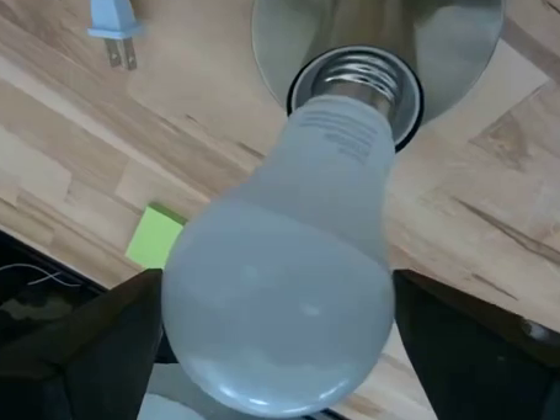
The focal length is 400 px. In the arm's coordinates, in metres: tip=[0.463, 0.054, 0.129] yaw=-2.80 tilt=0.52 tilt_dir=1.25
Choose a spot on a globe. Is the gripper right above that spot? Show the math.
Globe: pixel (203, 272)
Where the gripper would land: (349, 85)
Offset right in the image ≈ -0.013 m
Offset up in the image ≈ 0.023 m, after correcting for the viewing angle (in raw pixels, the point is below the landing spot)
Image right, in the arm's axes = (cos(yaw), sin(yaw)) = (cos(-2.80), sin(-2.80)) = (-0.942, -0.335)
Image up, in the arm's axes = (-sin(yaw), cos(yaw)) = (0.335, -0.942)
Move = offset right × image right + offset up × image up = -0.013 × (-0.942, -0.335) + 0.023 × (0.335, -0.942) = (0.020, -0.017) m
Goal = tip + move = (0.463, 0.054) + (0.020, -0.017) = (0.483, 0.037) m
Length of the move = √(0.020² + (-0.017)²) = 0.026 m
Lined up (within 0.02 m)? 0.026 ≥ 0.02, so no
